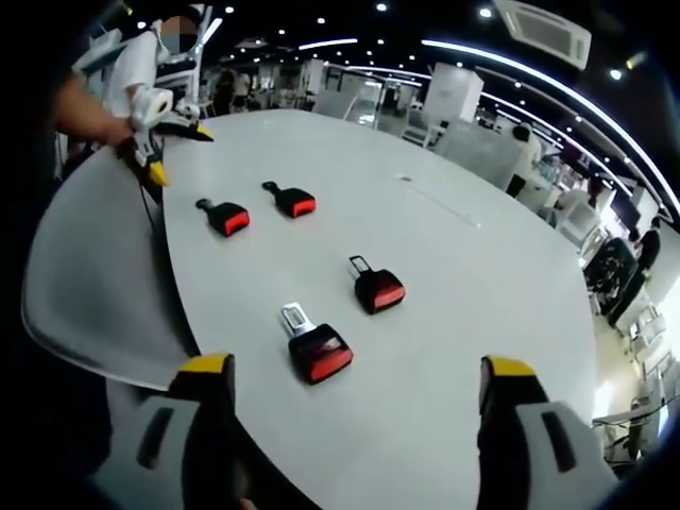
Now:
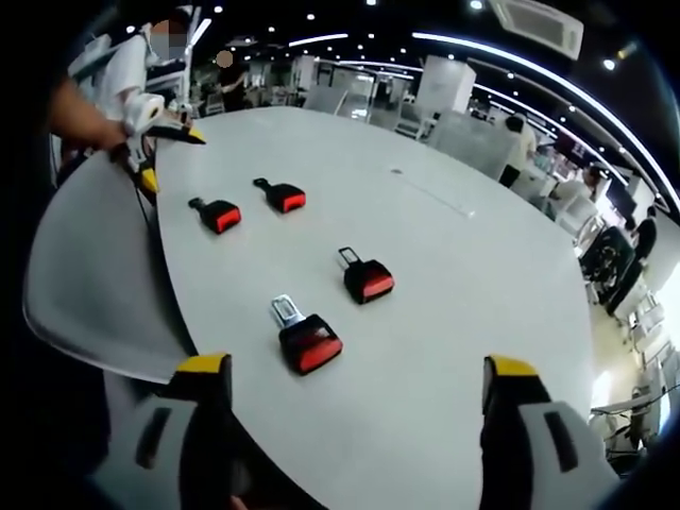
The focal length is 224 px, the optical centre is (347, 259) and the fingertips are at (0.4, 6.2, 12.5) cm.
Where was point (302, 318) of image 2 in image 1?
[312, 327]
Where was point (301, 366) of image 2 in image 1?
[311, 375]
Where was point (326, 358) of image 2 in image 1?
[337, 368]
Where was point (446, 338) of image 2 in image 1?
[454, 348]
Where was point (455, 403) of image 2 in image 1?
[458, 411]
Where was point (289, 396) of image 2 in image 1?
[297, 405]
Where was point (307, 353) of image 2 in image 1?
[317, 362]
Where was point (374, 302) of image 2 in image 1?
[385, 312]
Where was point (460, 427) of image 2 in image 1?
[462, 435]
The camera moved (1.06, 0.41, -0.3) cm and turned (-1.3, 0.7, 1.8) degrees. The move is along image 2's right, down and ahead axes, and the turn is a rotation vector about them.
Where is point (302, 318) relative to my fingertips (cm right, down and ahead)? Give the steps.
Same point in image 1: (312, 327)
Lens distortion: small
Corrected for the turn = (312, 327) rotated by (1.3, -0.7, -1.8) degrees = (311, 323)
Shift in x = 311 - 302 = 9 px, too small to triangulate
Depth by eye ≈ 23.6 cm
Right of the camera ≈ -5.0 cm
Down from the camera ≈ 6.5 cm
From the fingertips = (right, down, depth) - fingertips = (-5.0, 6.5, 23.6) - (0.4, 6.2, 12.5) = (-5.4, 0.3, 11.1) cm
Is that point where the fingertips would close? no
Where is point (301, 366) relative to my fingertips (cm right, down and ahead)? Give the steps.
Same point in image 1: (311, 375)
Lens distortion: too large to triangulate
Depth by eye ≈ 18.4 cm
Right of the camera ≈ -4.2 cm
Down from the camera ≈ 9.7 cm
From the fingertips = (right, down, depth) - fingertips = (-4.2, 9.7, 18.4) - (0.4, 6.2, 12.5) = (-4.6, 3.5, 5.9) cm
Is that point where the fingertips would close? no
